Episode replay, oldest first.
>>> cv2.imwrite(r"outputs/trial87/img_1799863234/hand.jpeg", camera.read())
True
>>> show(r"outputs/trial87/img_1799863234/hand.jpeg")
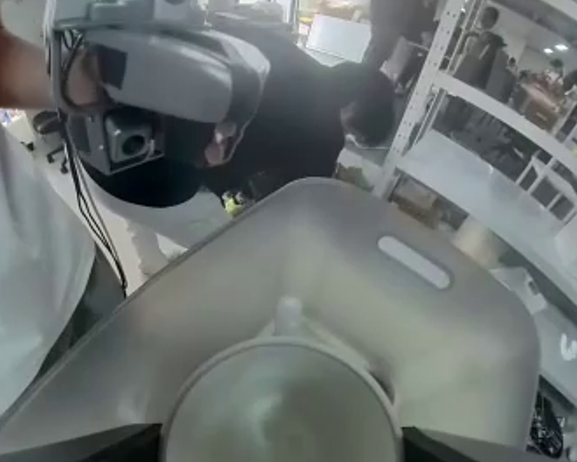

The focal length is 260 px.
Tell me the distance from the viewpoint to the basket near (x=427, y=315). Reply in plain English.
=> Maybe 25.7cm.
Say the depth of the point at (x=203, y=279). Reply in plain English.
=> I'd say 18.6cm.
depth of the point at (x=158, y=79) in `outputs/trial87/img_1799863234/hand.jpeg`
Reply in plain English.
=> Looks like 10.3cm.
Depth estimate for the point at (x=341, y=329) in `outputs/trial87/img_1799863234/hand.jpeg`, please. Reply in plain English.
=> About 35.9cm from the camera.
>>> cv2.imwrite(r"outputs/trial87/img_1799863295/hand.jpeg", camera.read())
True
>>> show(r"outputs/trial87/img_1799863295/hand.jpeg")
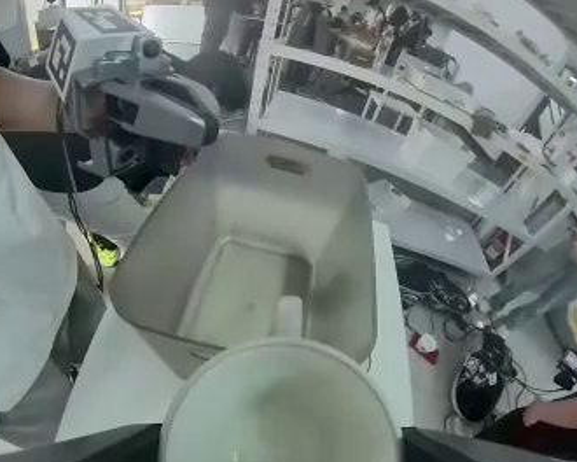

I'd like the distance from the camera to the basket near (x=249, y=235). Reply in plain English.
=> It's roughly 59.6cm from the lens.
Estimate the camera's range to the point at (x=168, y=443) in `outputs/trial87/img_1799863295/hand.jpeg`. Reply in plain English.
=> Estimated at 5.5cm.
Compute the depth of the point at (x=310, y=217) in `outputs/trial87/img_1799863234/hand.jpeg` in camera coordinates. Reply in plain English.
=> Roughly 27.2cm.
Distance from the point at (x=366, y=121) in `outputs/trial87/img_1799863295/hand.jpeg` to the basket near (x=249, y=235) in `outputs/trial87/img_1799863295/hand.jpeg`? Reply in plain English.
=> Just about 156.5cm.
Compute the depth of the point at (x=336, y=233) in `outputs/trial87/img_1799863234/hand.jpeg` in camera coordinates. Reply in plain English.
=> I'd say 27.4cm.
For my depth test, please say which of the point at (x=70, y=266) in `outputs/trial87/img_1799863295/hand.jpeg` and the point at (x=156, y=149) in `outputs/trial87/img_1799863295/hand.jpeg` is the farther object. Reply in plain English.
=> The point at (x=70, y=266) in `outputs/trial87/img_1799863295/hand.jpeg` is the farther one.
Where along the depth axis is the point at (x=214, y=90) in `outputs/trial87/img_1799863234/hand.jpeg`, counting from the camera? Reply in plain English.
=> Looks like 9.8cm.
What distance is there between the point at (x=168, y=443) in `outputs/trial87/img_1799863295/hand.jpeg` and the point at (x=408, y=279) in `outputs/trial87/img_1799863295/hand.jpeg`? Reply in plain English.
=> I'd say 176.3cm.
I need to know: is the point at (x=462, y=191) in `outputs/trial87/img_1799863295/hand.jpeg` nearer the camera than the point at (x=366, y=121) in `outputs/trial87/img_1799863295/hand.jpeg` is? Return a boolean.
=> true
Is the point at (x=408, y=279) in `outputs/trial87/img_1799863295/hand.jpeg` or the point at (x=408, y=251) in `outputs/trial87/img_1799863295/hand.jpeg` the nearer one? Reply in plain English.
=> The point at (x=408, y=279) in `outputs/trial87/img_1799863295/hand.jpeg` is closer to the camera.
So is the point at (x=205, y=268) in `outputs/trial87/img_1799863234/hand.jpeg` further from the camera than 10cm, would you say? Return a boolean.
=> true
